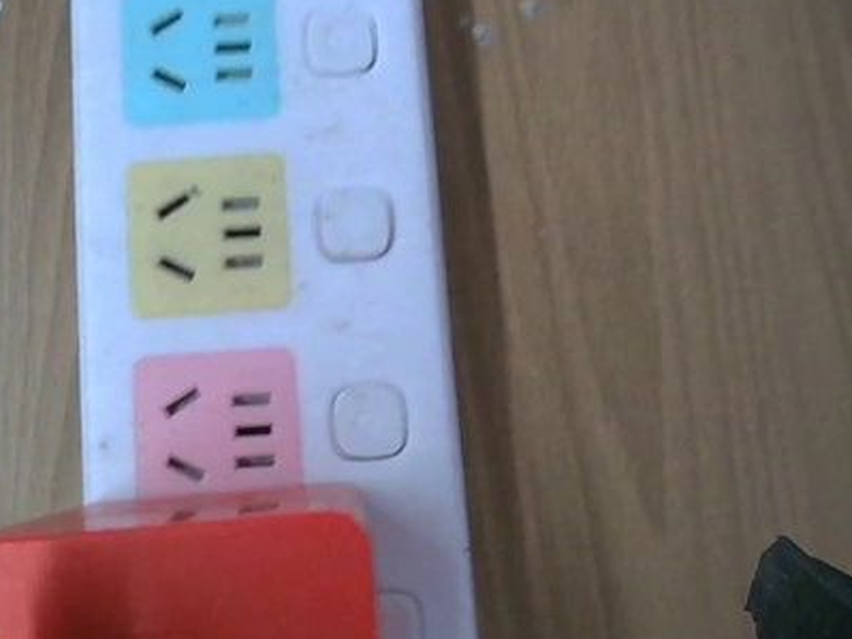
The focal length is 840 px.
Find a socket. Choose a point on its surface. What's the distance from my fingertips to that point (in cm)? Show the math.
Where the fingertips would meet: pixel (362, 609), depth ≈ 9.6 cm
Socket: pixel (210, 216), depth ≈ 17.7 cm
Ahead = object depth - fingertip depth = 17.7 - 9.6 = 8.1 cm
Right of the fingertips ≈ -3.2 cm
Down from the fingertips ≈ -5.5 cm
Straight-line distance = √(ahead² + right² + down²) = √(8.1² + (-3.2)² + (-5.5)²) = 10.3 cm
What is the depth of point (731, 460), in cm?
20.5
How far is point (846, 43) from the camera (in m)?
0.221
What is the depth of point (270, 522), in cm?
11.2
